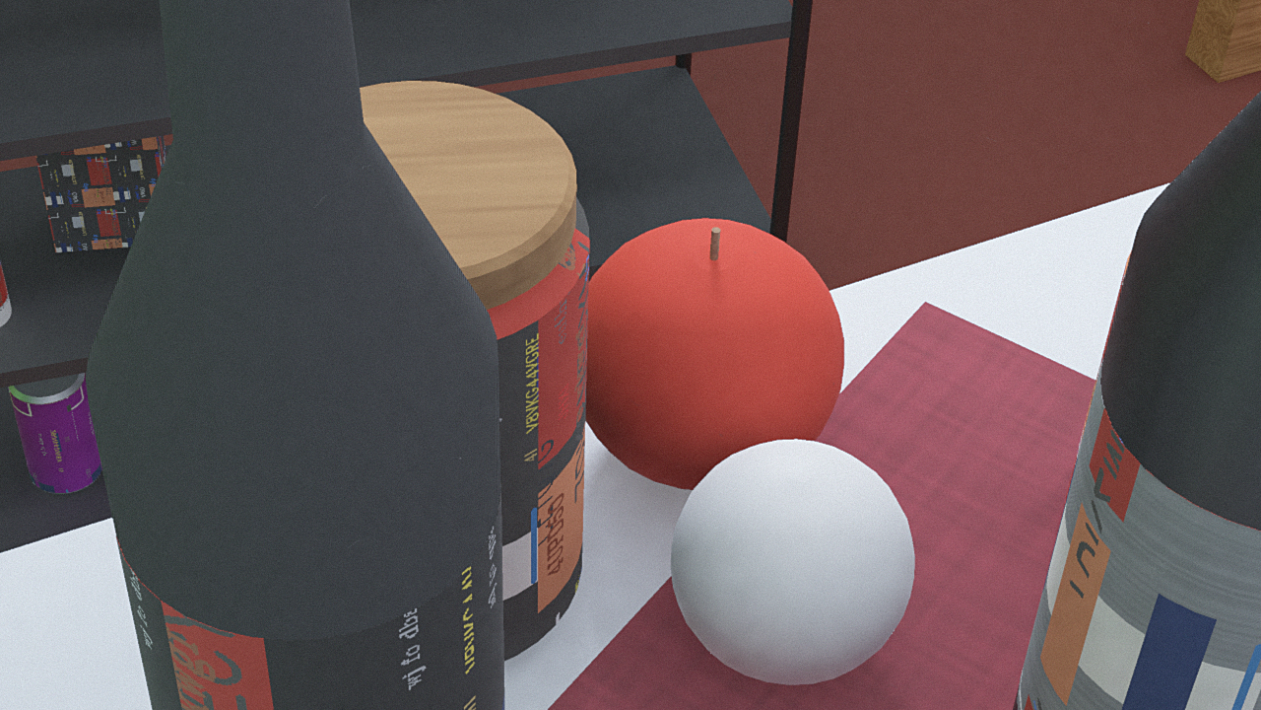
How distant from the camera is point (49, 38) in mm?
1605

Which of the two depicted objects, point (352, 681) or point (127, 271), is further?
point (352, 681)

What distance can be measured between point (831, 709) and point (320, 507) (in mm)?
239

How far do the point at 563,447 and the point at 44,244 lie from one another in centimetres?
134.2

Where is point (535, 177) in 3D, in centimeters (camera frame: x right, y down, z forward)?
(-2.3, -4.2, 49.0)

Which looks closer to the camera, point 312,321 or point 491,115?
point 312,321

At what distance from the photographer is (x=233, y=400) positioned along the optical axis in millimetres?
348

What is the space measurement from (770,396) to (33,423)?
1347 mm

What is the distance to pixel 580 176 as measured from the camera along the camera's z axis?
1.860 m

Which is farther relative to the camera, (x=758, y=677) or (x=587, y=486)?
(x=587, y=486)

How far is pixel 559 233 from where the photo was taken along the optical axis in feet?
1.577

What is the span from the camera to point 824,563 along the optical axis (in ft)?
1.706

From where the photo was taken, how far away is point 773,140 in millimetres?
2304

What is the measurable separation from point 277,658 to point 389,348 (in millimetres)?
69

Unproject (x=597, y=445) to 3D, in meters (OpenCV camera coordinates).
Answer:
(-0.010, 0.028, 0.628)

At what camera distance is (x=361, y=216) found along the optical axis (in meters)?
0.345

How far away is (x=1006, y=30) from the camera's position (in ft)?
8.134
